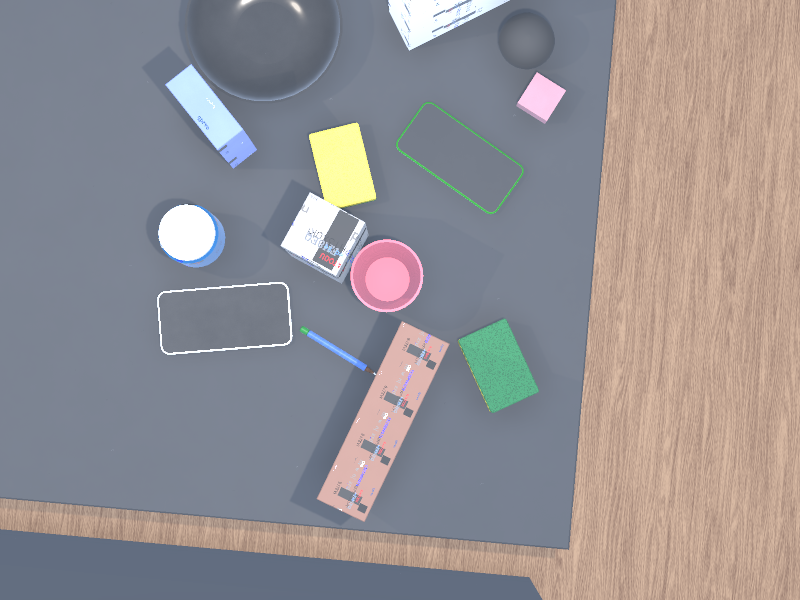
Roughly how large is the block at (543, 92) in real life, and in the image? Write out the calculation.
Real size ≈ 4.8 cm
Opposite edges: (530, 114), (551, 81)
Size in the image = √((551 − 530)² + (114 − 81)²) = 39 px
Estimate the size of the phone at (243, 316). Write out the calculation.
Real size ≈ 15.6 cm
Opposite edges: (159, 323), (290, 313)
Size in the image = √((290 − 159)² + (323 − 313)²) = 131 px
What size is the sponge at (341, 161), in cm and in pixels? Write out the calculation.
Real size ≈ 9.5 cm
Opposite edges: (333, 128), (352, 205)
Size in the image = √((352 − 333)² + (205 − 128)²) = 79 px
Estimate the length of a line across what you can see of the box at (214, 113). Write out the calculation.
Real size ≈ 3.5 cm
Opposite edges: (199, 126), (224, 106)
Size in the image = √((224 − 199)² + (126 − 106)²) = 32 px
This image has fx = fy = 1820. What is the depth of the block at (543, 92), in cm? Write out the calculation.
Depth = focal length × real size ÷ size in the image = 1820 × 4.8 ÷ 39 = 224.0 cm
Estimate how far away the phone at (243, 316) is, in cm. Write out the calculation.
Depth = focal length × real size ÷ size in the image = 1820 × 15.6 ÷ 131 = 216.7 cm
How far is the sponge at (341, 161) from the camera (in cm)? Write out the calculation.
Depth = focal length × real size ÷ size in the image = 1820 × 9.5 ÷ 79 = 218.9 cm
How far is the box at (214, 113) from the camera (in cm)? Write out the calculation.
Depth = focal length × real size ÷ size in the image = 1820 × 3.5 ÷ 32 = 199.1 cm
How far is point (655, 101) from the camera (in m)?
2.888
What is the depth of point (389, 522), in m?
2.174
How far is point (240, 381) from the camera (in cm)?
218.1
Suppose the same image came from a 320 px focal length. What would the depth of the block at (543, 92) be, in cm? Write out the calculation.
Depth = focal length × real size ÷ size in the image = 320 × 4.8 ÷ 39 = 39.4 cm
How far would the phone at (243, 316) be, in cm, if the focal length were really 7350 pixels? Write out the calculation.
Depth = focal length × real size ÷ size in the image = 7350 × 15.6 ÷ 131 = 875.3 cm
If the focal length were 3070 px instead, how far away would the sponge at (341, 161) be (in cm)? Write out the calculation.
Depth = focal length × real size ÷ size in the image = 3070 × 9.5 ÷ 79 = 369.2 cm
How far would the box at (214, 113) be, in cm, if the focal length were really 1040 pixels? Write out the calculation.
Depth = focal length × real size ÷ size in the image = 1040 × 3.5 ÷ 32 = 113.8 cm
